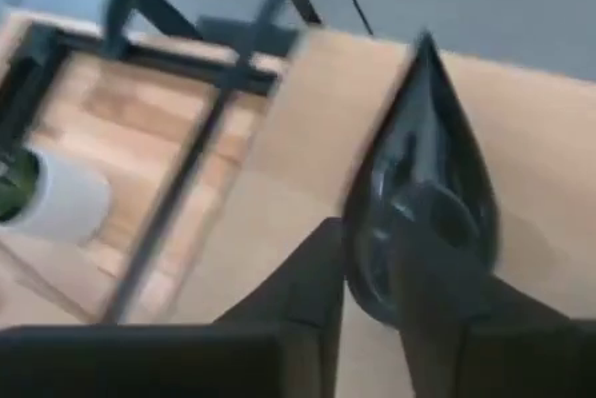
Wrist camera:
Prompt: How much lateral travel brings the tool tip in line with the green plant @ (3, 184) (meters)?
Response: 0.287 m to the left

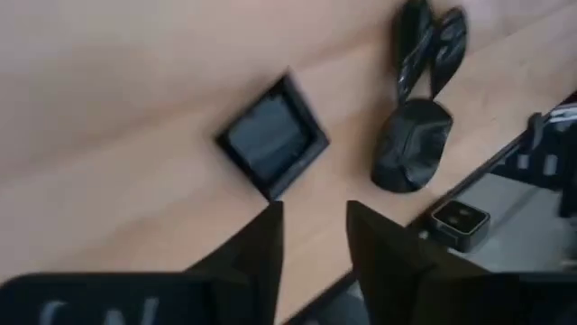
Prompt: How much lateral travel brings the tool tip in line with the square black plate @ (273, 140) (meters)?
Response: 0.022 m to the left

